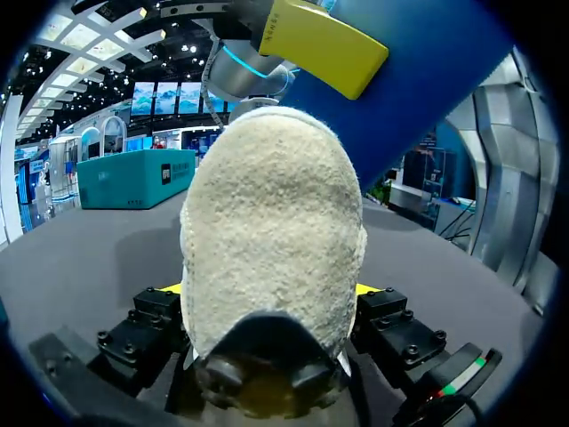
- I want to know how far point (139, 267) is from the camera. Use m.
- about 0.162 m
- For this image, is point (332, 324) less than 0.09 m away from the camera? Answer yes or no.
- yes
